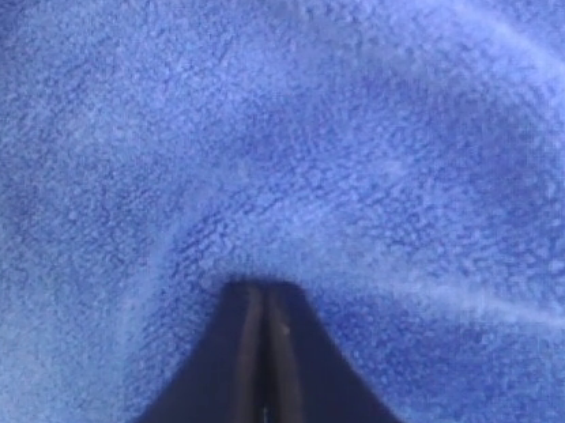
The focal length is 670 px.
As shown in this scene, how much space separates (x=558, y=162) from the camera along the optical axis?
0.379 ft

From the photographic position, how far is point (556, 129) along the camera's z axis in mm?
114

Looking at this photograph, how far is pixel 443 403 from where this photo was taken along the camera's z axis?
0.408 feet

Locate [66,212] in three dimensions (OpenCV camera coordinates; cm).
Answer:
(-4.5, 0.0, 13.8)

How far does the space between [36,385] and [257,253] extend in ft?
0.190

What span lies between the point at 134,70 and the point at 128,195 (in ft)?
0.083

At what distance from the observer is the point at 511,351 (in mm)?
124

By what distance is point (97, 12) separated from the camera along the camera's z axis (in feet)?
0.418

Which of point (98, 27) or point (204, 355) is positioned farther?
point (98, 27)

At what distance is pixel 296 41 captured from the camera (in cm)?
12.0

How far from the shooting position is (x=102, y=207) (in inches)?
5.38

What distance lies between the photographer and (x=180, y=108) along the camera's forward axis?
5.03 inches

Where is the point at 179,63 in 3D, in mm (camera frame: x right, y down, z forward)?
(-20, -28, 126)

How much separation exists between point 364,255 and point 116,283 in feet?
0.170

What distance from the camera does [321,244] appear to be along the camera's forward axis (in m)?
0.125

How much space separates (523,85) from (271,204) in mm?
49

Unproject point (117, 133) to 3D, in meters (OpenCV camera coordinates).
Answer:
(-0.033, -0.015, 0.132)

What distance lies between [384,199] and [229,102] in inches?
1.34

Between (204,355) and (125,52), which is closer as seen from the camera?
(204,355)
